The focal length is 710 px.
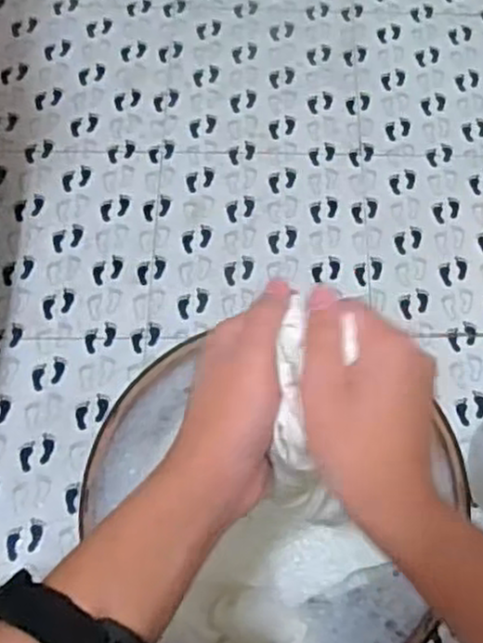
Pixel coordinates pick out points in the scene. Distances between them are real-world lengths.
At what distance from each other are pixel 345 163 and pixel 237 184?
16.8cm

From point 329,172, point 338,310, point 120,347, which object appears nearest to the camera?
point 338,310

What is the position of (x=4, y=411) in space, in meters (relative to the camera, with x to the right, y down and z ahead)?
(-0.296, 0.112, 0.934)

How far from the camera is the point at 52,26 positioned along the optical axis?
1202mm

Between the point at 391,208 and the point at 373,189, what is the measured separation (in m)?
0.04

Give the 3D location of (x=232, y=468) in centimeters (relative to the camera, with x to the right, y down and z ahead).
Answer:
(-0.4, 7.4, 36.6)

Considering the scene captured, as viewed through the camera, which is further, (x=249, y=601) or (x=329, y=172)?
(x=329, y=172)

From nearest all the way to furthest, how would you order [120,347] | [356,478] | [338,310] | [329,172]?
[356,478], [338,310], [120,347], [329,172]

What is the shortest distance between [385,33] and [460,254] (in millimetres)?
433

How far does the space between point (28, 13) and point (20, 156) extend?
302mm

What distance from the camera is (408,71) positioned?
1136mm

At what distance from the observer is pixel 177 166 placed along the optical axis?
107.6 cm

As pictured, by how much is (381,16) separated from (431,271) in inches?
19.44

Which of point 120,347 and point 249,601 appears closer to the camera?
point 249,601

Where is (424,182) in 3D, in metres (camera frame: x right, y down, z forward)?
(0.277, -0.212, 1.047)

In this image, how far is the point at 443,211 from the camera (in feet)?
3.35

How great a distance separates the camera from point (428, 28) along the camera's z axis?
46.12 inches

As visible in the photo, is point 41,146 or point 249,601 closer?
point 249,601

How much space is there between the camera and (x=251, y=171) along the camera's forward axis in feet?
3.51

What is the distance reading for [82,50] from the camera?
3.859 ft

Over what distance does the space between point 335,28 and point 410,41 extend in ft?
0.42

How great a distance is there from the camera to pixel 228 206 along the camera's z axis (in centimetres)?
104.1

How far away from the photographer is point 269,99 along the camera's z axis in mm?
1118
